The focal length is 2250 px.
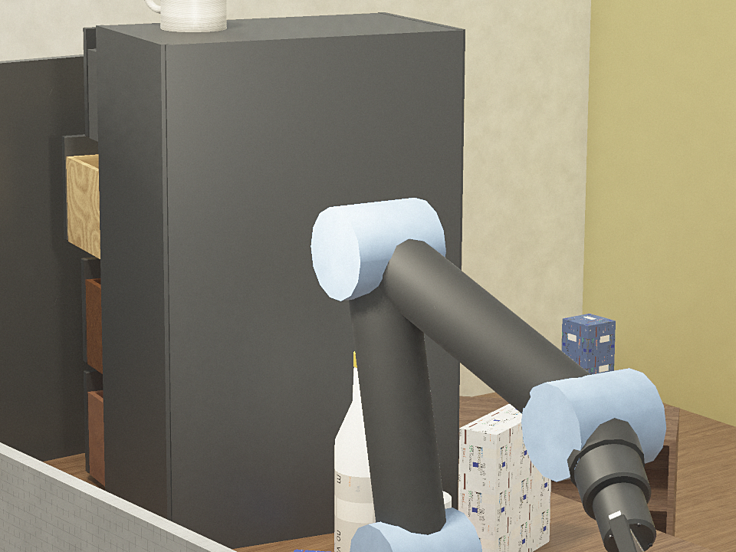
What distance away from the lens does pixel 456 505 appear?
314.4cm

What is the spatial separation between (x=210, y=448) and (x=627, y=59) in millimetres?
4269

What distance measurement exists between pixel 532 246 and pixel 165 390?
4.317 metres

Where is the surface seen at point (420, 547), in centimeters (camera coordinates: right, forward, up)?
(6.0, 257.2, -31.0)

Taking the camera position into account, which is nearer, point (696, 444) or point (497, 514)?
point (497, 514)

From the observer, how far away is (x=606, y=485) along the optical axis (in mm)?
2368

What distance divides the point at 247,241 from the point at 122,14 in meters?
3.323

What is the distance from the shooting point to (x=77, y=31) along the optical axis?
19.869ft

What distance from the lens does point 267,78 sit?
2880 mm

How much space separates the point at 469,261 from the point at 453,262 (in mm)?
3951

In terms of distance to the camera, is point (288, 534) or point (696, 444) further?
point (696, 444)

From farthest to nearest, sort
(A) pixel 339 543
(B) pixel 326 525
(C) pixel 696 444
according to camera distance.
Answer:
(C) pixel 696 444
(B) pixel 326 525
(A) pixel 339 543

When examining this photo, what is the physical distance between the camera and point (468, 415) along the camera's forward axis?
4.477 metres

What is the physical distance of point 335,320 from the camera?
2.994 meters

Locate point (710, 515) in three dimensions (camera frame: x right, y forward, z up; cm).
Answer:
(91.2, 598.5, -63.8)

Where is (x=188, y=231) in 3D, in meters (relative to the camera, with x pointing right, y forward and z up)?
(-0.229, 2.873, 0.056)

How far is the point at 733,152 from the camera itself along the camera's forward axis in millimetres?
6667

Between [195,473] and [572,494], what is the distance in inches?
63.26

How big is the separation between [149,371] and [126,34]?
0.441 m

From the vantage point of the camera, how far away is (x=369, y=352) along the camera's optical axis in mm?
2587

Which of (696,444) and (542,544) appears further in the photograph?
(696,444)

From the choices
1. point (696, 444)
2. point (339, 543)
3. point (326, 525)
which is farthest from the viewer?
point (696, 444)

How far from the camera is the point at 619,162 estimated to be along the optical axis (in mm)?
7086
